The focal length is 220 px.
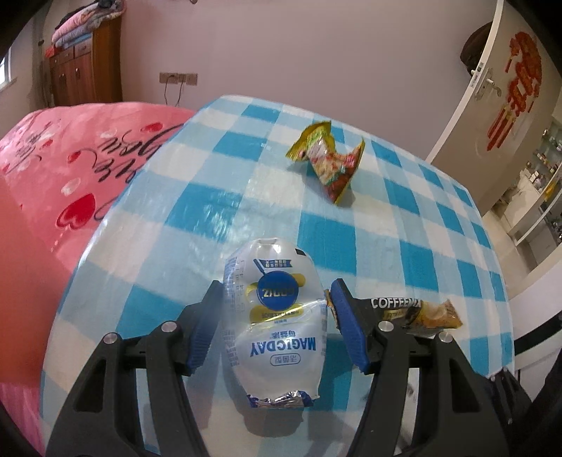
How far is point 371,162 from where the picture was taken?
0.966ft

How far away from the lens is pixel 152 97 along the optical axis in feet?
4.213

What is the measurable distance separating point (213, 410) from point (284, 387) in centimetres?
6.1

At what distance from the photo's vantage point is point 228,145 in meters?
0.244

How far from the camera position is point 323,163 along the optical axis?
21.4 centimetres

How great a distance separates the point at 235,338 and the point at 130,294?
8.9 centimetres

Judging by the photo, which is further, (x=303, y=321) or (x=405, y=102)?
(x=405, y=102)

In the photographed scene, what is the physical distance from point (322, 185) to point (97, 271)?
0.237 meters

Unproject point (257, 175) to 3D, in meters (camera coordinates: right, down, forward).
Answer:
(-0.021, -0.057, 0.222)

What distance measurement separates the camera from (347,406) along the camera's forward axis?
0.108m

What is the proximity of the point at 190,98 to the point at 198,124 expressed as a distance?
140.8 centimetres

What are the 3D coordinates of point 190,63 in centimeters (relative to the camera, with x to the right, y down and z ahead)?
(-59.3, -113.5, 105.8)

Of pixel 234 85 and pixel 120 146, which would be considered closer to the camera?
pixel 120 146

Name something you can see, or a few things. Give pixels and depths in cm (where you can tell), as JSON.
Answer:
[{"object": "white MAGICDAY pouch", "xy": [275, 326], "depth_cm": 10.1}, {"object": "pink blanket", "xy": [52, 168]}]

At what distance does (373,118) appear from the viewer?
114.4 cm

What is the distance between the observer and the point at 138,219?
0.160 m

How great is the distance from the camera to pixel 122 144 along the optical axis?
36.9cm
